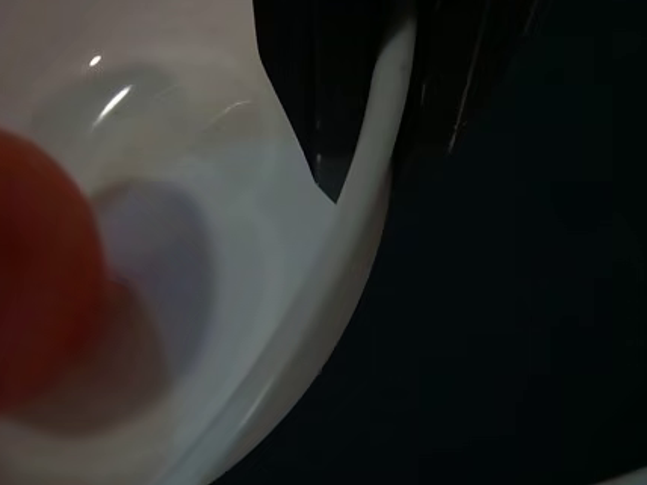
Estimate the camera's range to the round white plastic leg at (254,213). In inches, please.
The camera can't see the round white plastic leg from here.
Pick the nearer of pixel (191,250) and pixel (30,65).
Of pixel (191,250) and pixel (30,65), the camera is closer to pixel (191,250).
